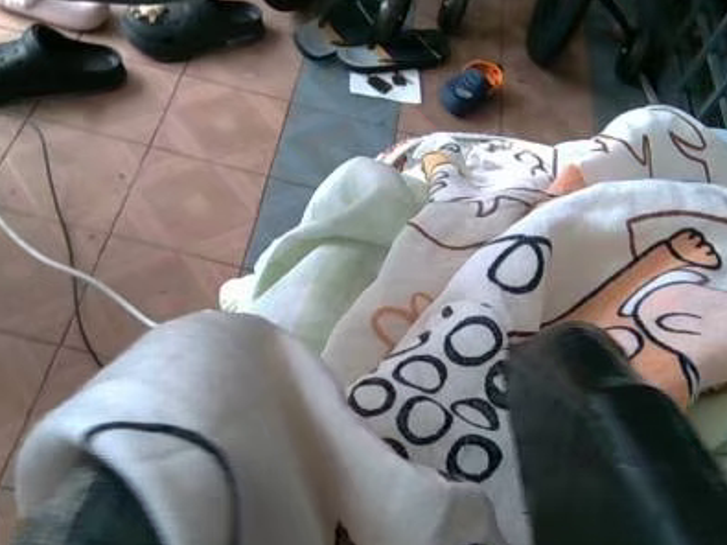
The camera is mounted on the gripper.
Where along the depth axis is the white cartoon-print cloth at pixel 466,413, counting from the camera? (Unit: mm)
Approximately 107 millimeters.
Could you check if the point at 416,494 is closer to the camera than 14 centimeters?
Yes.
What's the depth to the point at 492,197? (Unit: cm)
Approximately 16 centimeters.
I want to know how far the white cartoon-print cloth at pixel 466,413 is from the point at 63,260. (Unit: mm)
Approximately 992 millimeters.
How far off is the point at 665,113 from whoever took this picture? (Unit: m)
Approximately 0.19 meters.
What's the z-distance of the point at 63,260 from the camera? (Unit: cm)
Approximately 100 centimeters.
